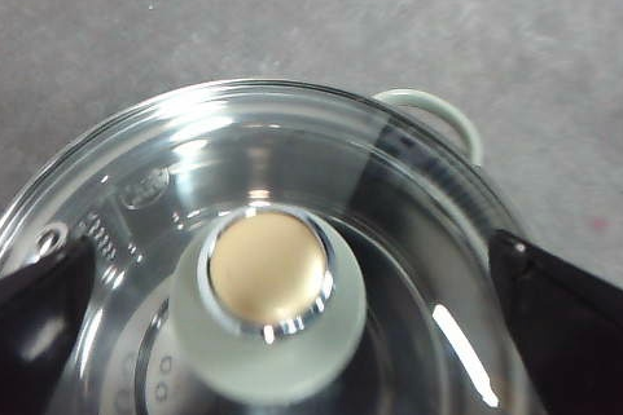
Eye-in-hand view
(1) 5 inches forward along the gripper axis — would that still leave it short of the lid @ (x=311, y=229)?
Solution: Nope.
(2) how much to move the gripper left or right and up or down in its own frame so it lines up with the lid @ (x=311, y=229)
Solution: 0.3 inches right; 1.3 inches down.
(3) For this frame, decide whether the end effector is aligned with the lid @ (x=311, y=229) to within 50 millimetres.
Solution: Yep.
